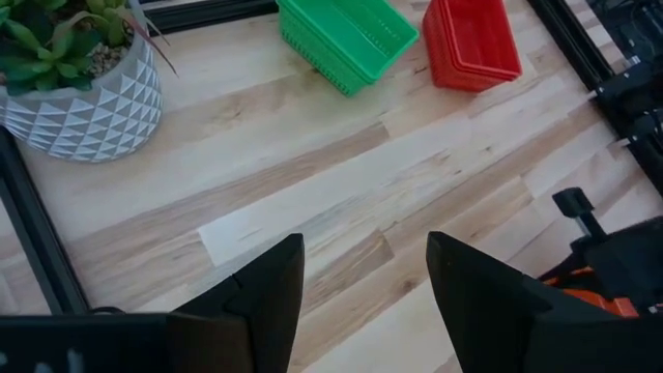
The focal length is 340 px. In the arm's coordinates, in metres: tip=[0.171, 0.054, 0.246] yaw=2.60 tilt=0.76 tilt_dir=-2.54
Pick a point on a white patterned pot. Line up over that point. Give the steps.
White patterned pot: pixel (78, 93)
Spot straight below the gripper: (252, 286)
Offset right in the image ≈ -0.145 m
Offset up in the image ≈ 0.122 m
Image right, in the arm's axes = (cos(yaw), sin(yaw)) = (cos(2.60), sin(2.60)) = (-0.857, 0.516)
Image up, in the arm's axes = (-sin(yaw), cos(yaw)) = (-0.516, -0.857)
Move = offset right × image right + offset up × image up = -0.145 × (-0.857, 0.516) + 0.122 × (-0.516, -0.857) = (0.061, -0.179) m
Target = tip + move = (0.171, 0.054) + (0.061, -0.179) = (0.232, -0.125) m
Length of the move = √(0.061² + (-0.179)²) = 0.189 m
Lined up to begin with (within 0.02 m)? 0.189 ≥ 0.02, so no
